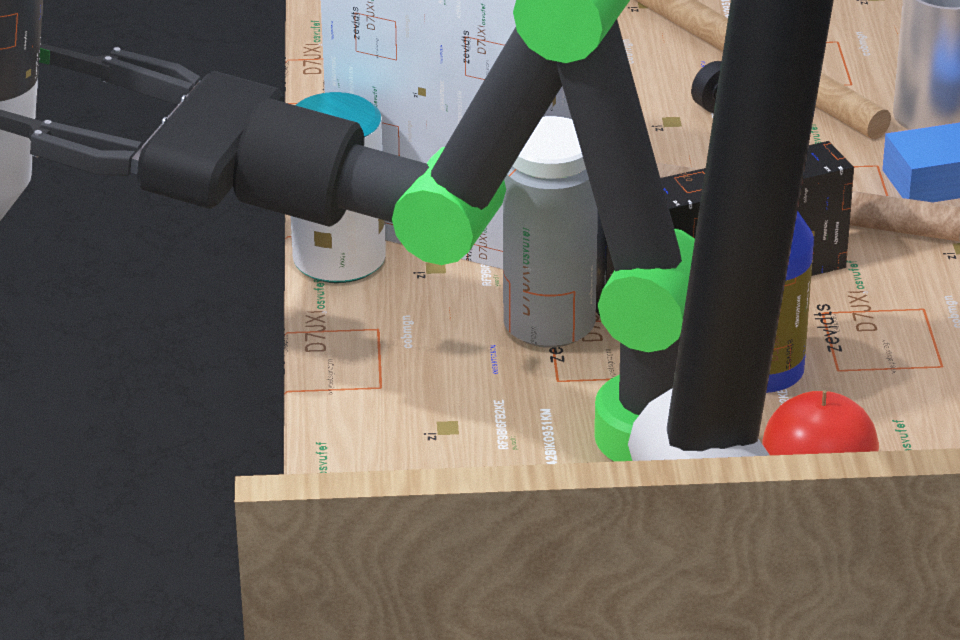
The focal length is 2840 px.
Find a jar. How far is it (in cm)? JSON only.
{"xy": [549, 240], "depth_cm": 188.0}
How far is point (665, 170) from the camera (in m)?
2.076
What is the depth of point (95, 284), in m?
3.209
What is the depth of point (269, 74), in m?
3.596
